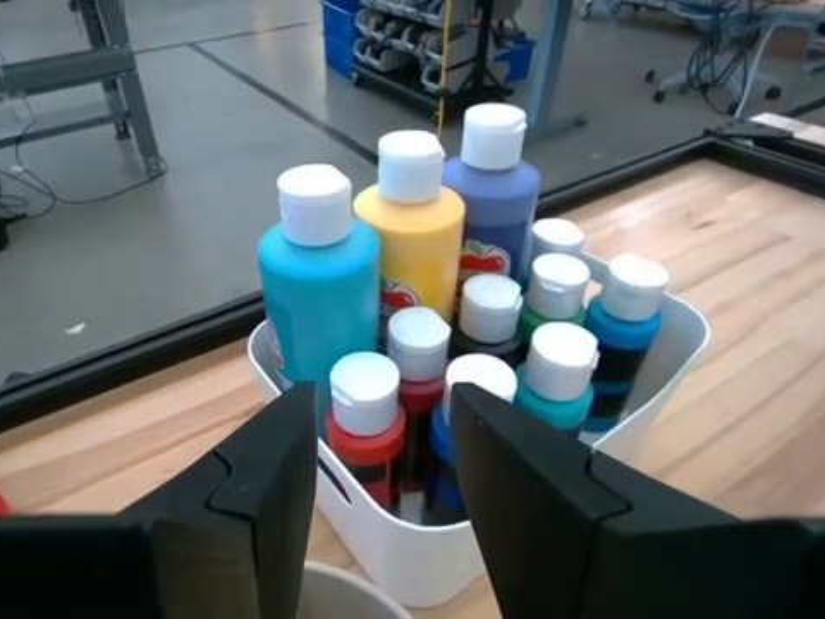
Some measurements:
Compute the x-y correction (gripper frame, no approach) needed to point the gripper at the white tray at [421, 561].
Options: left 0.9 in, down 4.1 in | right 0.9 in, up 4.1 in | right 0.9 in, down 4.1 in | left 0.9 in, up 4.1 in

right 0.9 in, down 4.1 in

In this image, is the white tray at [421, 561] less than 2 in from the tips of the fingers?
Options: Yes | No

No

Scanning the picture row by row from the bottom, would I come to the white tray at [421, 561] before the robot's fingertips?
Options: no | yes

yes

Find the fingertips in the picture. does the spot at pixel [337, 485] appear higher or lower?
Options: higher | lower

lower

